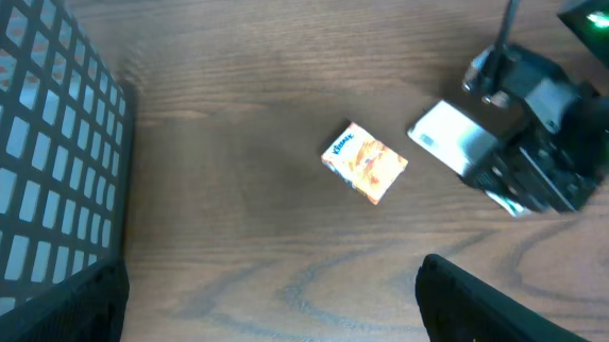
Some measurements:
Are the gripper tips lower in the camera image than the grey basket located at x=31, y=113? Yes.
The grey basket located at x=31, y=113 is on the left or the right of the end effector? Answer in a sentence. With the gripper as reference, the grey basket located at x=31, y=113 sits to the left.
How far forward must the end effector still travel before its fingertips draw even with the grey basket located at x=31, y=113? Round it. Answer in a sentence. Counting only the direction the gripper points, the grey basket located at x=31, y=113 is ahead of the jaw tips by 0.15m.
